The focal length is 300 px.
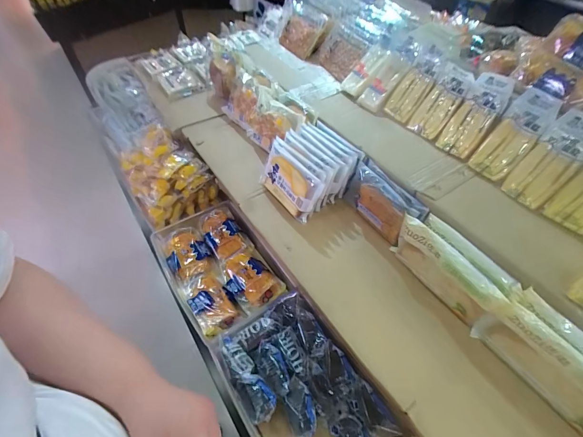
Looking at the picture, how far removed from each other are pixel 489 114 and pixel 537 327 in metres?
0.360

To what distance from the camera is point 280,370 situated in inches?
21.20

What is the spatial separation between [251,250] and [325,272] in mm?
251

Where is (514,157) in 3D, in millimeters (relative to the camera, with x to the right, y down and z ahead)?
(384, -105, 516)

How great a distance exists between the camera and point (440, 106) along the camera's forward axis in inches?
23.27

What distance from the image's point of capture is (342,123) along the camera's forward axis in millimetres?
693

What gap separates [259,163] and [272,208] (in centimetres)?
11.1

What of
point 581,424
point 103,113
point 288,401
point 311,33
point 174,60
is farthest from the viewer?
point 103,113

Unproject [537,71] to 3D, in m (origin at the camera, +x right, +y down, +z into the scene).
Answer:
(0.411, -0.247, 0.502)

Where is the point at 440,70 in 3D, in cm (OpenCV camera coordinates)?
(29.2, -29.0, 58.7)

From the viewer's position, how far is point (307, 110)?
64.2 cm

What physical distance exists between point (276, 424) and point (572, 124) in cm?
68.5

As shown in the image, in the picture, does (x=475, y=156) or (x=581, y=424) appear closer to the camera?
(x=581, y=424)

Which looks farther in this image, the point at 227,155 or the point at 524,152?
the point at 227,155

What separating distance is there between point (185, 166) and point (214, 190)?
0.319 feet

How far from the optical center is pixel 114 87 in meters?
1.152

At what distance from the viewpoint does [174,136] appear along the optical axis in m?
0.781

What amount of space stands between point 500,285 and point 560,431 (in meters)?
0.188

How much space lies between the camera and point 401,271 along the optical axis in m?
0.524

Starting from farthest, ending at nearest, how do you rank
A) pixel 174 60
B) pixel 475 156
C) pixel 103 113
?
pixel 103 113, pixel 174 60, pixel 475 156

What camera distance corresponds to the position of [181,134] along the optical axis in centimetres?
76.9

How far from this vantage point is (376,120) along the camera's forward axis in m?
0.675

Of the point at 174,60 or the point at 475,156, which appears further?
the point at 174,60
